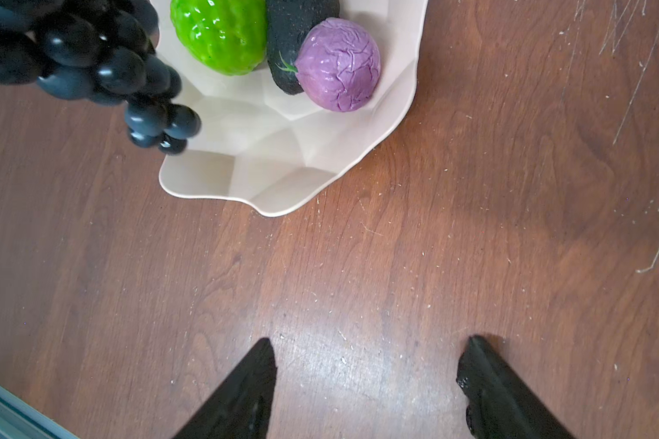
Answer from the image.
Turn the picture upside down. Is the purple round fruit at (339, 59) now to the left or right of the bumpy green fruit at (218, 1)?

left

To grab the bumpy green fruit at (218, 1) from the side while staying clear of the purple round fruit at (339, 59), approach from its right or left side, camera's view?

left

